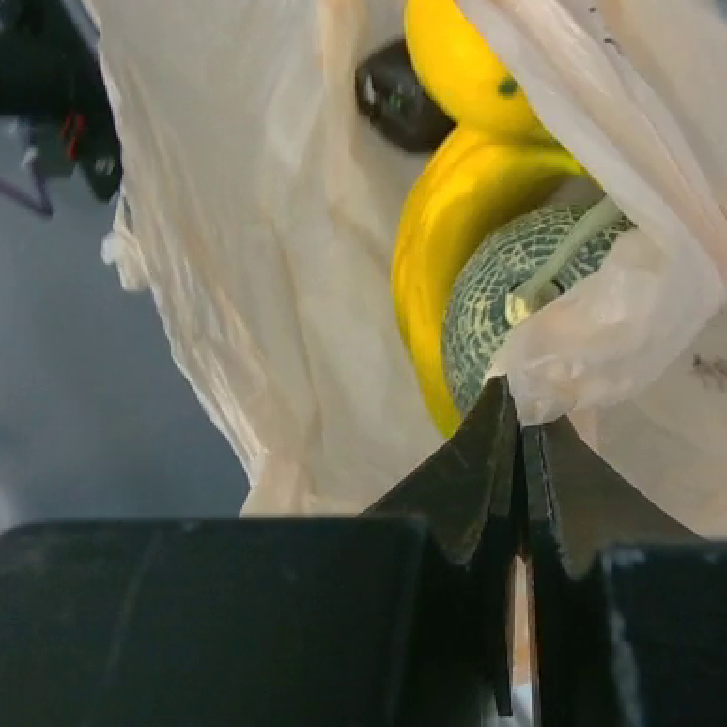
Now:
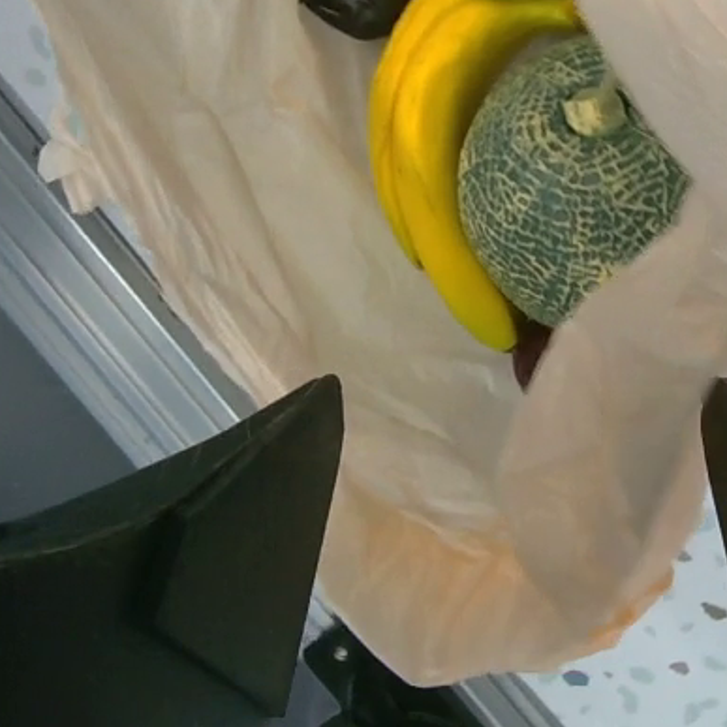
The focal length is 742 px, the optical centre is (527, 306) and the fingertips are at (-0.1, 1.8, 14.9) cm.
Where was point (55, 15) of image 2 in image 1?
[136, 139]
